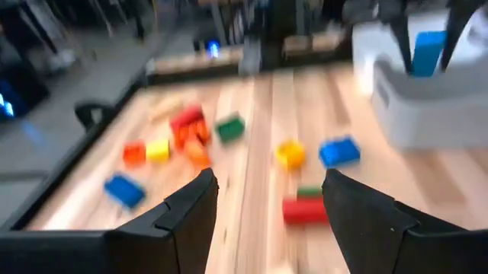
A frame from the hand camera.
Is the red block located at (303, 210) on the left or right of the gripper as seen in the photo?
Easy: right.
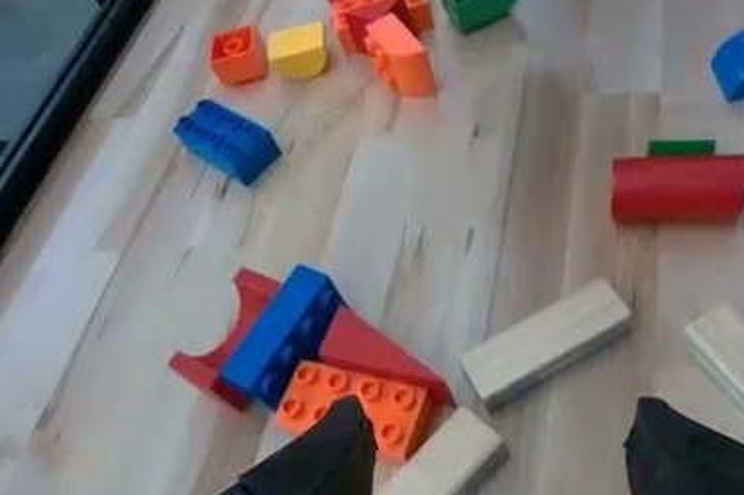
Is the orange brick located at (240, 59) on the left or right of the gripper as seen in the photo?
Easy: left.
